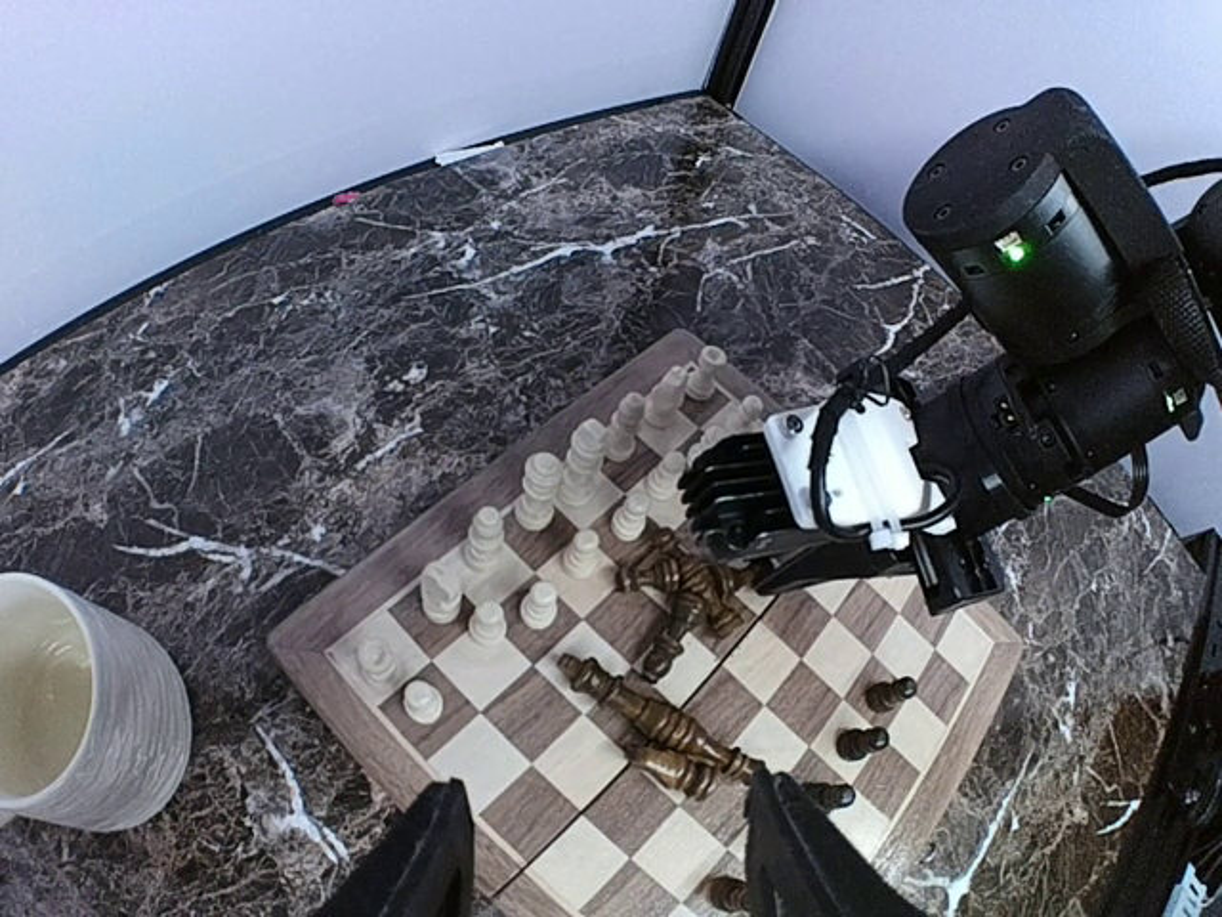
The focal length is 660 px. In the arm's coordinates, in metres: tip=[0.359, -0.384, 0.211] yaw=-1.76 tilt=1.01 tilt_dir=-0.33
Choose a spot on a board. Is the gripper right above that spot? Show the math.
Board: at (579, 835)
Where the gripper would land: (516, 826)
Gap right in the picture ≈ 0.025 m
Gap up in the picture ≈ -0.003 m
Picture right, in the arm's axes = (cos(yaw), sin(yaw)) = (cos(-1.76), sin(-1.76)) = (-0.188, -0.982)
Picture up, in the arm's axes = (-sin(yaw), cos(yaw)) = (0.982, -0.188)
Move = gap right · picture right + gap up · picture up = 0.025 · (-0.188, -0.982) + (-0.003) · (0.982, -0.188) = (-0.008, -0.024) m
Target = tip + move = (0.359, -0.384) + (-0.008, -0.024) = (0.351, -0.408) m
Distance to move = √((-0.008)² + (-0.024)²) = 0.025 m
Lined up (within 0.02 m)? 0.025 ≥ 0.02, so no
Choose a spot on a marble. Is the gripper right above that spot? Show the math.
Marble: at (214, 447)
Where the gripper would land: (516, 826)
Gap right in the picture ≈ -0.174 m
Gap up in the picture ≈ 0.173 m
Picture right, in the arm's axes = (cos(yaw), sin(yaw)) = (cos(-1.76), sin(-1.76)) = (-0.188, -0.982)
Picture up, in the arm's axes = (-sin(yaw), cos(yaw)) = (0.982, -0.188)
Move = gap right · picture right + gap up · picture up = -0.174 · (-0.188, -0.982) + 0.173 · (0.982, -0.188) = (0.203, 0.138) m
Target = tip + move = (0.359, -0.384) + (0.203, 0.138) = (0.562, -0.246) m
Distance to move = √(0.203² + 0.138²) = 0.245 m
Lined up (within 0.02 m)? 0.245 ≥ 0.02, so no
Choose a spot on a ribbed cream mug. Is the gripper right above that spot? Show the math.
Ribbed cream mug: at (96, 715)
Where the gripper would land: (516, 826)
Gap right in the picture ≈ -0.153 m
Gap up in the picture ≈ 0.014 m
Picture right, in the arm's axes = (cos(yaw), sin(yaw)) = (cos(-1.76), sin(-1.76)) = (-0.188, -0.982)
Picture up, in the arm's axes = (-sin(yaw), cos(yaw)) = (0.982, -0.188)
Move = gap right · picture right + gap up · picture up = -0.153 · (-0.188, -0.982) + 0.014 · (0.982, -0.188) = (0.043, 0.148) m
Target = tip + move = (0.359, -0.384) + (0.043, 0.148) = (0.402, -0.236) m
Distance to move = √(0.043² + 0.148²) = 0.154 m
Lined up (within 0.02 m)? 0.154 ≥ 0.02, so no
